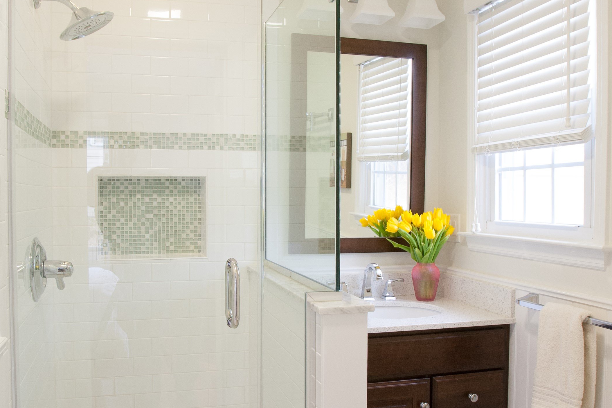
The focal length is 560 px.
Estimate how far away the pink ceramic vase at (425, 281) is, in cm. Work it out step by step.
Opposite edges: (425, 263), (425, 301)
Physical size: about 17.0 cm
Size in the image = 301 - 263 = 38 px
Distance from the camera = focal length * physical size / size in the image = 560 * 17.0 / 38 = 250.5 cm
